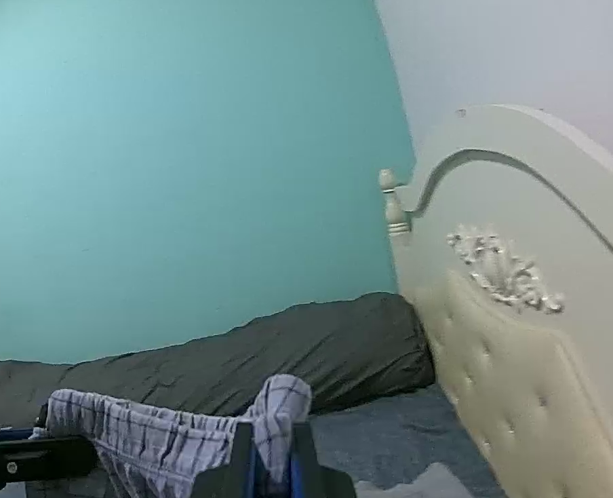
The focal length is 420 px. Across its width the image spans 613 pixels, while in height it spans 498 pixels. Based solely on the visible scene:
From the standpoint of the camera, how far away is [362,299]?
1140 mm

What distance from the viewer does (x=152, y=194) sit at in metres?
1.30

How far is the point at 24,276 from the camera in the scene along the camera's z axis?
4.311 feet

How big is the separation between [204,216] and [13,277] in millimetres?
808

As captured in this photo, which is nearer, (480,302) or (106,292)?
(480,302)

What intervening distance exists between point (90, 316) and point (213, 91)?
88.6cm

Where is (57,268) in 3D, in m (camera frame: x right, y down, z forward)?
(-0.890, 0.036, 1.318)

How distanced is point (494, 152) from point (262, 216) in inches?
35.26

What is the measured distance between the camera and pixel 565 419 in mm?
395

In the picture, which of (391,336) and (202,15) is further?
(202,15)

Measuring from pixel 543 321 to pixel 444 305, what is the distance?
0.39 meters

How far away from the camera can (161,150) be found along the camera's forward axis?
1.28 metres

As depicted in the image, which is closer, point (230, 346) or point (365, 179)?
point (230, 346)

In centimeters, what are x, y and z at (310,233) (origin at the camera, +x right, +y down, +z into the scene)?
(1.2, -4.9, 132.7)

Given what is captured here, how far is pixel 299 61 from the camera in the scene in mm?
1244

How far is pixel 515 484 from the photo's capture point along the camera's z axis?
53.2 centimetres

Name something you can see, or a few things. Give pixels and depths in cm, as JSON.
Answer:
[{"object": "shorts", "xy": [164, 434], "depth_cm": 13.7}]

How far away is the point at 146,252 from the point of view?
1.32m
